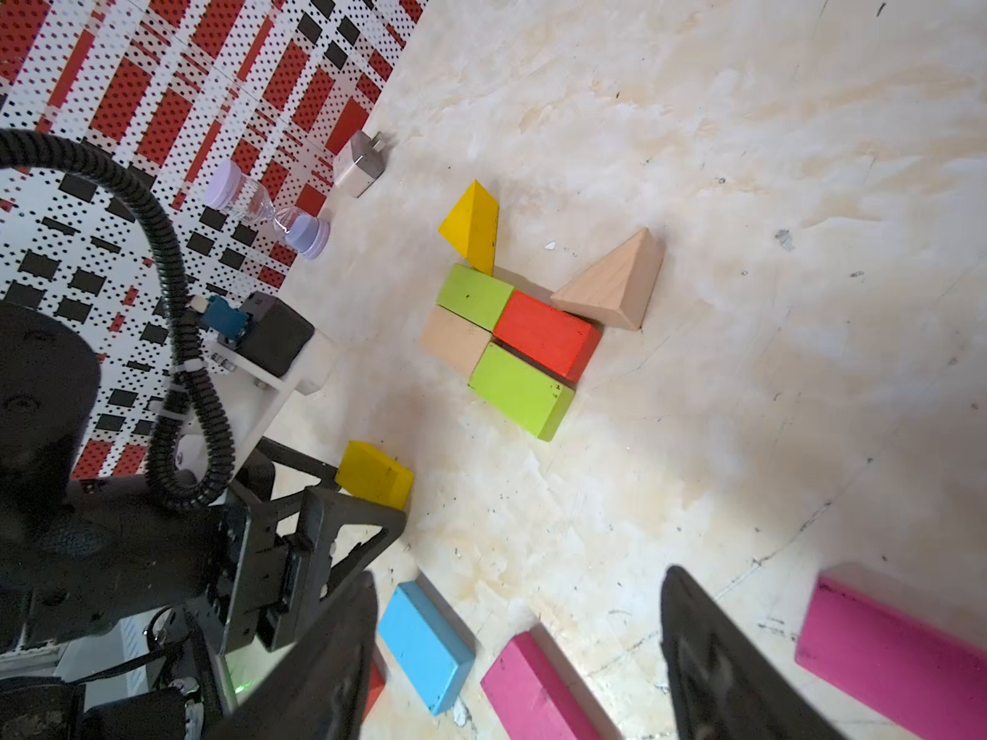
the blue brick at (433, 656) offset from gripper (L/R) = 4 centimeters left
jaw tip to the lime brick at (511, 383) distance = 14 centimeters
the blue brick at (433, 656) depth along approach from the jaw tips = 7 centimeters
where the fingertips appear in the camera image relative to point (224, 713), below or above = above
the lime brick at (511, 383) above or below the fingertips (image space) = above
